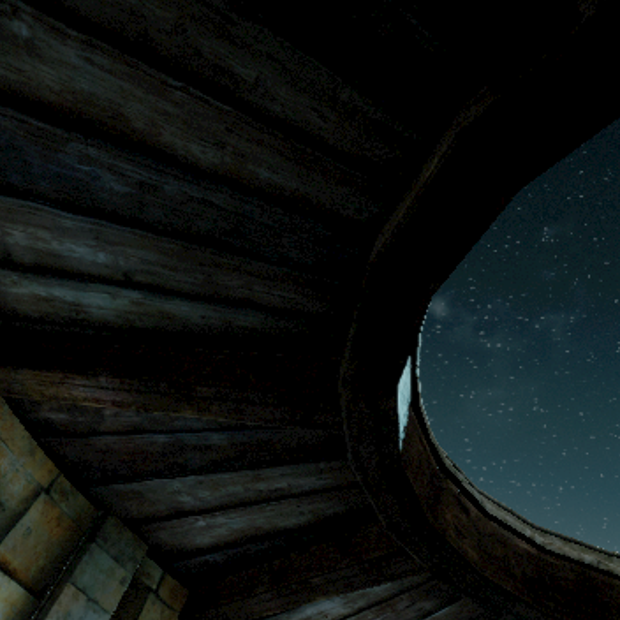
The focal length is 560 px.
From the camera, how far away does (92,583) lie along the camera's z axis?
388 centimetres

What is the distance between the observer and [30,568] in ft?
12.0

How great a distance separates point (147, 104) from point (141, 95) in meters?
0.04

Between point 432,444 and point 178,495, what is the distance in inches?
74.2

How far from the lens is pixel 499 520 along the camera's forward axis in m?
3.34

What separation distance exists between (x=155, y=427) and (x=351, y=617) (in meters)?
2.27

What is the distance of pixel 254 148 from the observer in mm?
2371

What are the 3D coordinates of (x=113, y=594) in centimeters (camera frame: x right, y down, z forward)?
(-153, 220, 399)

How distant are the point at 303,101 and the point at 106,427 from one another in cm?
248

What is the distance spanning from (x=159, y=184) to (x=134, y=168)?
0.40 feet

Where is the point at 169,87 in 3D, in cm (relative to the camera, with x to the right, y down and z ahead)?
(-55, -84, 233)

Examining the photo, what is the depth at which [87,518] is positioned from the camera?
13.7ft

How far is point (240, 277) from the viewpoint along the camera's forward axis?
107 inches

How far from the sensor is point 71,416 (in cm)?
367

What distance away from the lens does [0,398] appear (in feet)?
12.3

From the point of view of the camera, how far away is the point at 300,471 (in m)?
3.37

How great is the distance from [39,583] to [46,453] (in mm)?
944

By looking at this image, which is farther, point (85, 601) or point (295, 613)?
point (295, 613)

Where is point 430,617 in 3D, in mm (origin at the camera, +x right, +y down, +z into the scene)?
(891, 2269, 3906)
